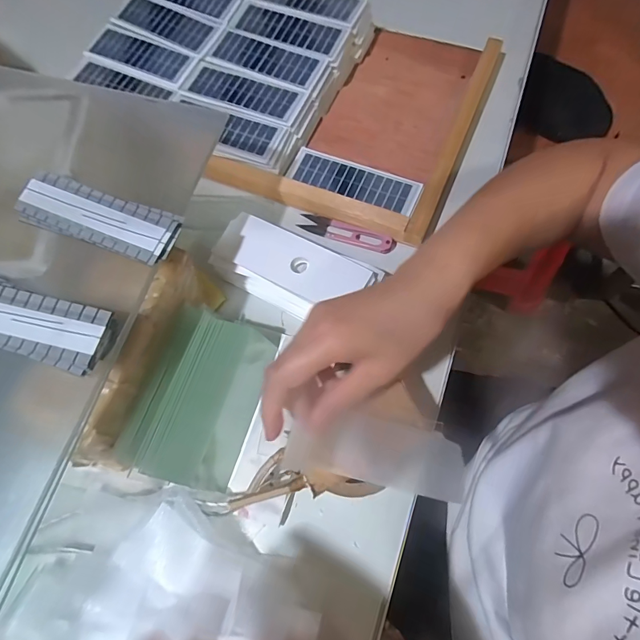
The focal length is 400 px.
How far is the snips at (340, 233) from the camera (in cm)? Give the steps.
Edge pixels: (301, 217), (396, 246)
Real size ≈ 10.4 cm
Size in the image = √((396 − 301)² + (246 − 217)²) = 99 px
Distance from the camera = focal length × real size / size in the image = 400 × 10.4 / 99 = 42.0 cm
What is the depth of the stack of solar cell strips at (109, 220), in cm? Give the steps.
Edge pixels: (21, 191), (174, 244)
Real size ≈ 12.5 cm
Size in the image = √((174 − 21)² + (244 − 191)²) = 162 px
Distance from the camera = focal length × real size / size in the image = 400 × 12.5 / 162 = 30.9 cm
